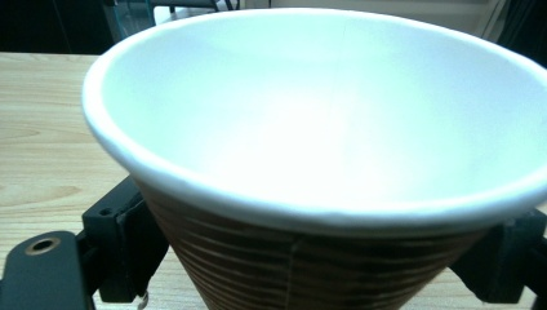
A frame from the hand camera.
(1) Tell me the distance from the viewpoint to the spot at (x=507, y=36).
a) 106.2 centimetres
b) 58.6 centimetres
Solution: a) 106.2 centimetres
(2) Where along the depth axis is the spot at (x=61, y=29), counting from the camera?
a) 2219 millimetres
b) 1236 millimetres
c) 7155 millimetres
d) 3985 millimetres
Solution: b) 1236 millimetres
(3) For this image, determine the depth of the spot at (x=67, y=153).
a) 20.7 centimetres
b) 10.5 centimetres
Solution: a) 20.7 centimetres
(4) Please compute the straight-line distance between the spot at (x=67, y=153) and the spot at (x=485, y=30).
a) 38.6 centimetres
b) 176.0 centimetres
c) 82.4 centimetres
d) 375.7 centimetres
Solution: b) 176.0 centimetres
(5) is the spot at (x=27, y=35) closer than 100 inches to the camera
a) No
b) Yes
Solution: b) Yes
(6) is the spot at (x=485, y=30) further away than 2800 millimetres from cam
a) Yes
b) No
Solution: b) No
